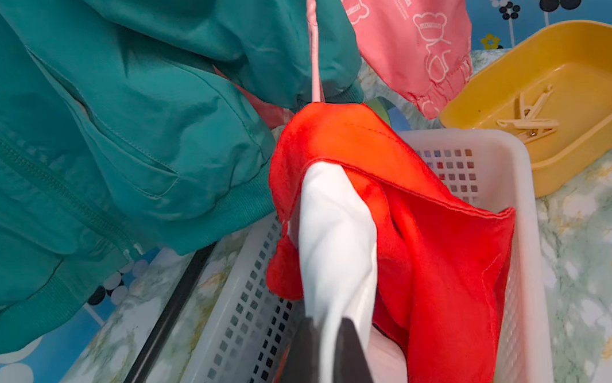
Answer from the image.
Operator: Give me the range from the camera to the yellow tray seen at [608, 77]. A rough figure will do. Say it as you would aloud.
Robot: Four hundred seventy millimetres.
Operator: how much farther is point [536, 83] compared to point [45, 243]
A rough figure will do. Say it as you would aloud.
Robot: Two hundred four millimetres.
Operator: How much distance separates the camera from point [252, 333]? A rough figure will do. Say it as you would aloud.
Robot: Four hundred six millimetres.
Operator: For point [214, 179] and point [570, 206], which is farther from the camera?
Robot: Point [570, 206].
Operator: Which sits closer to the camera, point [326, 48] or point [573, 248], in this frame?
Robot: Point [326, 48].
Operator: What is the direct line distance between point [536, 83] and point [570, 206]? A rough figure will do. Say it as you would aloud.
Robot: One hundred ninety-eight millimetres.
